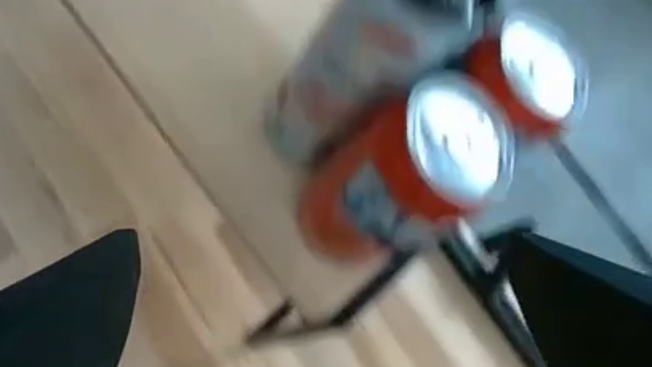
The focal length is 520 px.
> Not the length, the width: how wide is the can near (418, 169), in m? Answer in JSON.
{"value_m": 0.061}
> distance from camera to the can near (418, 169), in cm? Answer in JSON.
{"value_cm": 21.1}
